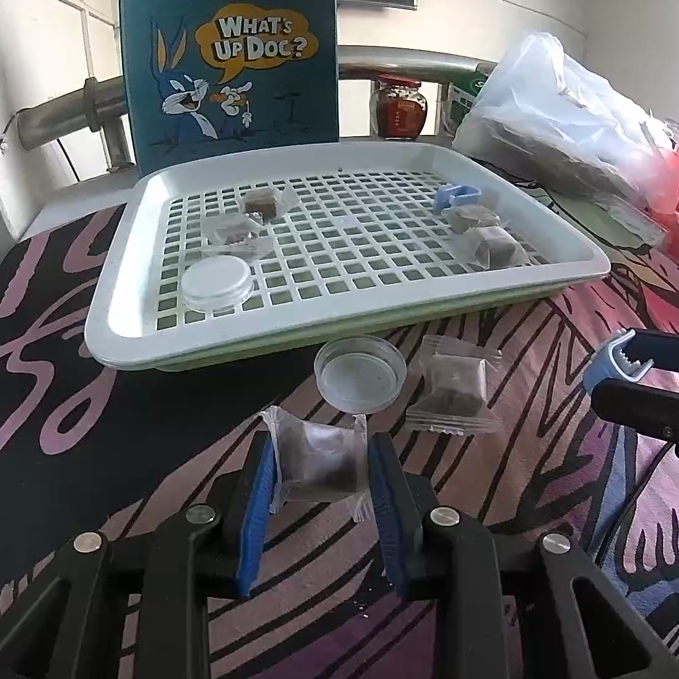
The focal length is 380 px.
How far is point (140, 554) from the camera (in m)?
0.066
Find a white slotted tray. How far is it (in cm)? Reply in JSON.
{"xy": [359, 257], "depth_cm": 23.0}
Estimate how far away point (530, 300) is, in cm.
21.9
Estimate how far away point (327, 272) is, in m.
0.218
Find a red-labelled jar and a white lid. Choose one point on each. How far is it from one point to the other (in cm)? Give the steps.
Red-labelled jar: at (397, 104), depth ~ 46.4 cm
White lid: at (218, 283), depth ~ 19.3 cm
Gap in the image plane ~ 35.7 cm
Depth gap = 46.4 - 19.3 = 27.1 cm
Distance = sqrt(gap in the image plane**2 + depth gap**2) = sqrt(35.7**2 + 27.1**2) = 44.8 cm
